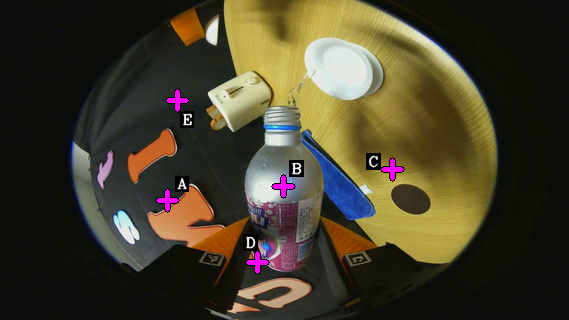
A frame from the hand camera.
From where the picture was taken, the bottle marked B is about 0.086 meters away.
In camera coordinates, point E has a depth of 0.380 meters.
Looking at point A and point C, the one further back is point A.
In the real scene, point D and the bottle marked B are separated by 0.454 meters, point to point.
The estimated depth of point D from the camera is 0.353 meters.
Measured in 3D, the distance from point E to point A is 0.428 meters.
